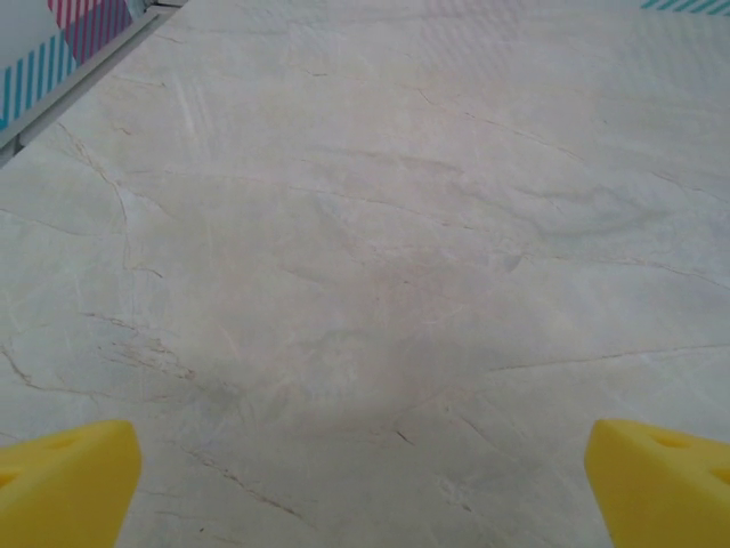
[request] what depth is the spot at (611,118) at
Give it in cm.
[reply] 25.5 centimetres
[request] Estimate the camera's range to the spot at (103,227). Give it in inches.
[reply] 7.9 inches
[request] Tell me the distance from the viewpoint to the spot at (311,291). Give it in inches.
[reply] 7.1 inches
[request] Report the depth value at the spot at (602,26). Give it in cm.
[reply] 32.6 centimetres
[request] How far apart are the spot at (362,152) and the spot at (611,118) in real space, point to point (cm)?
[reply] 14.8 centimetres
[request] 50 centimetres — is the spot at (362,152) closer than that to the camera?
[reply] yes
